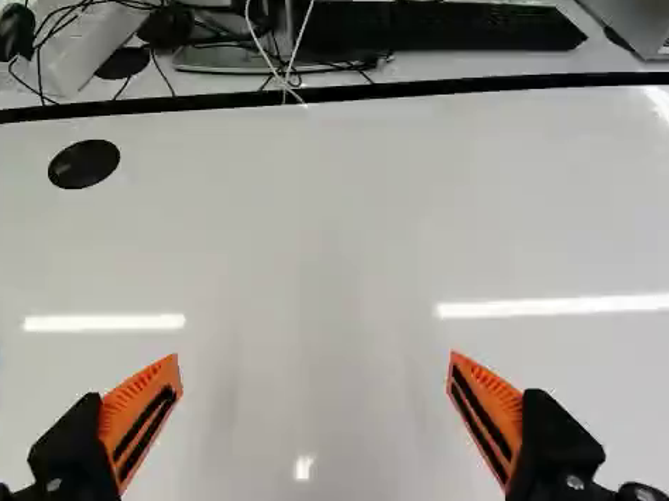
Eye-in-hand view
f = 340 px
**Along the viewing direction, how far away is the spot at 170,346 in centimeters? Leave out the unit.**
29.1

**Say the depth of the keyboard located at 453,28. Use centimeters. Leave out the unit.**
55.9

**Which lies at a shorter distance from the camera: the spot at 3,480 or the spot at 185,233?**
spot at 3,480

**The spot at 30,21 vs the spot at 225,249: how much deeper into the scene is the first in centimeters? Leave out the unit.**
12.9

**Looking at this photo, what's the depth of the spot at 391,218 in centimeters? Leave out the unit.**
38.9

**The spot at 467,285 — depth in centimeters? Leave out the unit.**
34.4

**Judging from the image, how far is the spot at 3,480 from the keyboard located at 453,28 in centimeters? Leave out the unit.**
75.3

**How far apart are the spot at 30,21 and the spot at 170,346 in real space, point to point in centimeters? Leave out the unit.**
54.8

